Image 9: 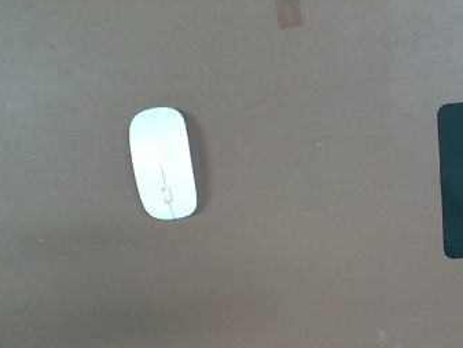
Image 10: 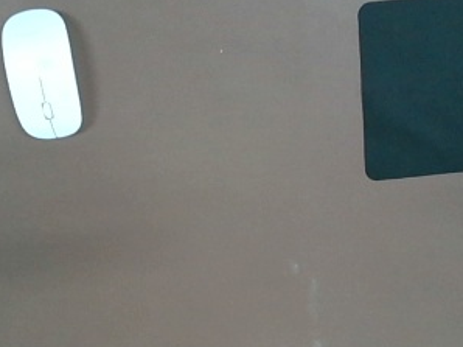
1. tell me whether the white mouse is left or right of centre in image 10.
left
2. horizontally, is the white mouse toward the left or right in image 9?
left
